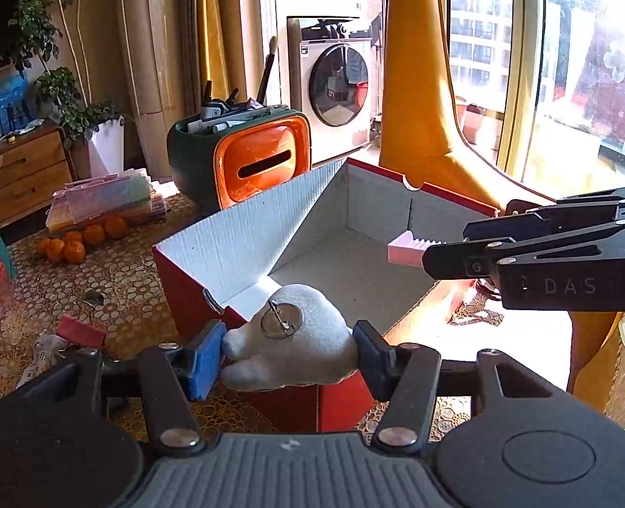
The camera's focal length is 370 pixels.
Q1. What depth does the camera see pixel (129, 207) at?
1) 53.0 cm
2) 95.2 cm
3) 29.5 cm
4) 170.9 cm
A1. 1)

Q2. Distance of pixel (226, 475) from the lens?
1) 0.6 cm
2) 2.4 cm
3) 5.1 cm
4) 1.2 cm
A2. 3)

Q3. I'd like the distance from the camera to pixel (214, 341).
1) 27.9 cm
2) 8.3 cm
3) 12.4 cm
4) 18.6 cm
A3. 3)

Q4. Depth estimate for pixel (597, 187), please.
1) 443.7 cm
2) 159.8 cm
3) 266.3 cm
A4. 2)

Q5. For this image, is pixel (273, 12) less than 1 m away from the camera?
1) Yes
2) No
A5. 2)

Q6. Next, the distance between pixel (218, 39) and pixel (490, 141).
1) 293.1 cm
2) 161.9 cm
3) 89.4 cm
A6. 2)

